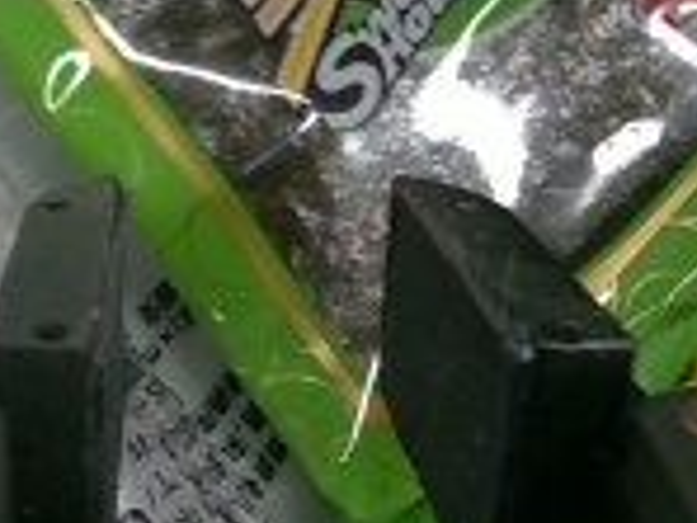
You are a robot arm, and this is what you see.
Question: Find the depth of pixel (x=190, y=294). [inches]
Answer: 4.7 inches or so.

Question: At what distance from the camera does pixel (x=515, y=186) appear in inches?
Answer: Roughly 5.3 inches from the viewpoint.

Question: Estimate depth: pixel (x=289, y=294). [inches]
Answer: 4.9 inches or so.

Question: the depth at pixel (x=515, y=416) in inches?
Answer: Depth: 3.1 inches.

